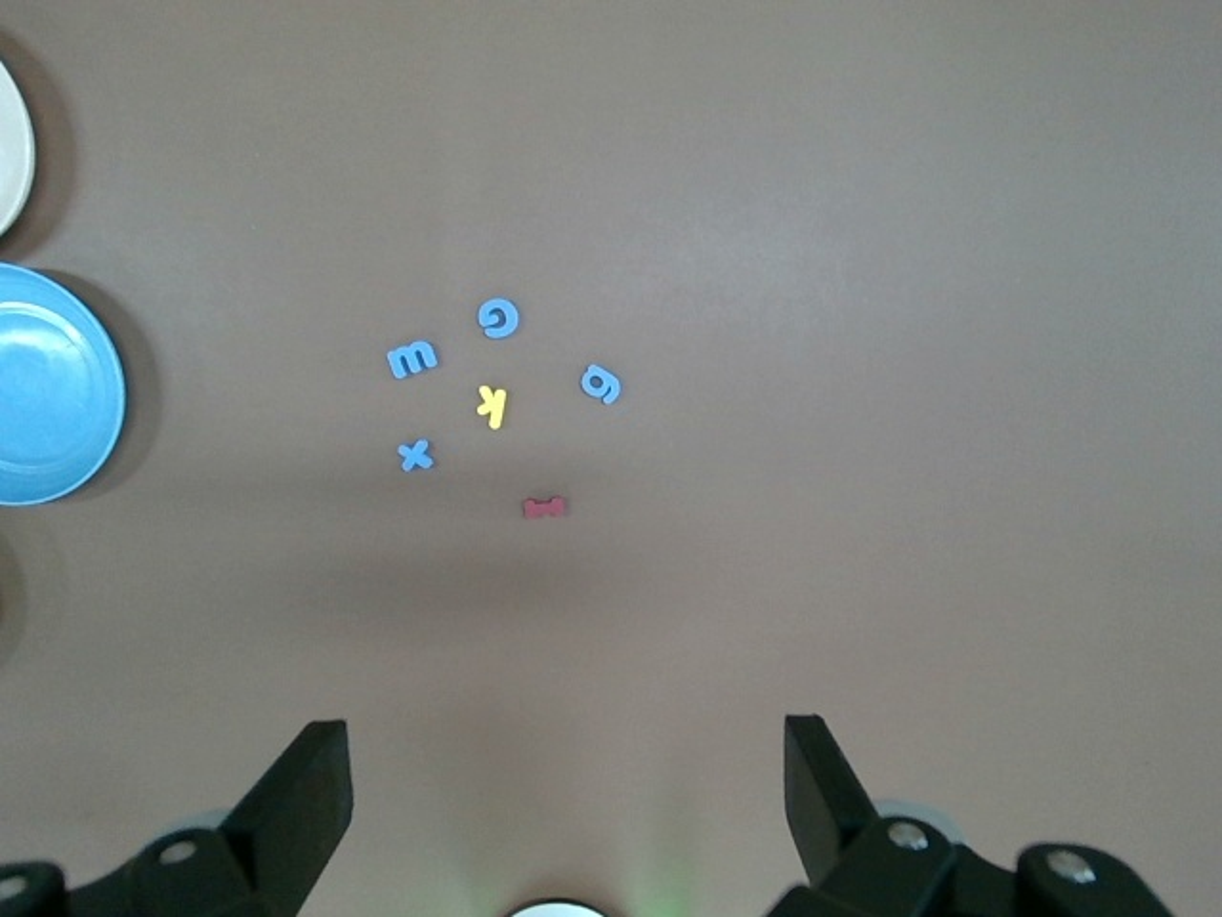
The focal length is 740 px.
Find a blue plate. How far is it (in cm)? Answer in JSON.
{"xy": [62, 371], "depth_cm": 61.5}
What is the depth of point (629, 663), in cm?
66.2
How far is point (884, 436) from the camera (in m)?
0.628
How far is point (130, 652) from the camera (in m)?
0.663
